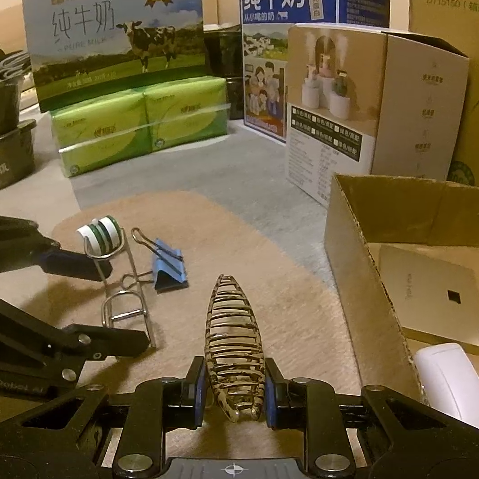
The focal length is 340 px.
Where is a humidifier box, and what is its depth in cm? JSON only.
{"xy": [368, 108], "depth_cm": 22.0}
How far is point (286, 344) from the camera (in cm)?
20.6
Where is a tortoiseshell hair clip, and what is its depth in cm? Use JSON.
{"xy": [234, 346], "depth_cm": 12.7}
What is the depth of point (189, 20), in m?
0.40
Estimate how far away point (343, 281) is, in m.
0.22
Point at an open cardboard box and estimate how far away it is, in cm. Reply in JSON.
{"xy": [351, 260], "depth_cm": 19.4}
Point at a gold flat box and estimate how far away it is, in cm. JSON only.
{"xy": [437, 297], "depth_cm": 21.2}
